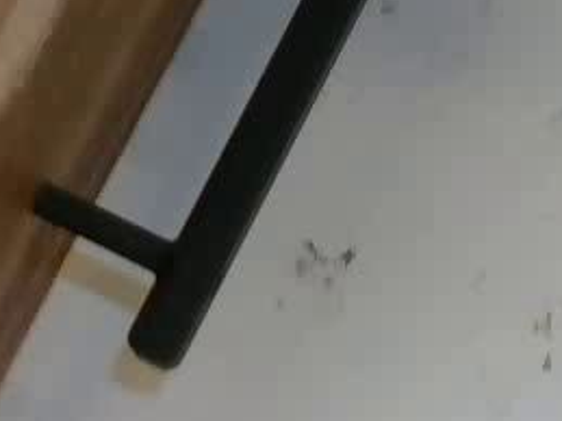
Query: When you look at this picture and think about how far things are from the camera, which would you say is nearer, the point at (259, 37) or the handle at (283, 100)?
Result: handle at (283, 100)
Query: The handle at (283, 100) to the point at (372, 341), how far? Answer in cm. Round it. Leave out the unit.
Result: 9
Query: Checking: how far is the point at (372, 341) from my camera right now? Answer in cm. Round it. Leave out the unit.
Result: 41
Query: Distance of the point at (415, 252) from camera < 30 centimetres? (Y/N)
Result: N
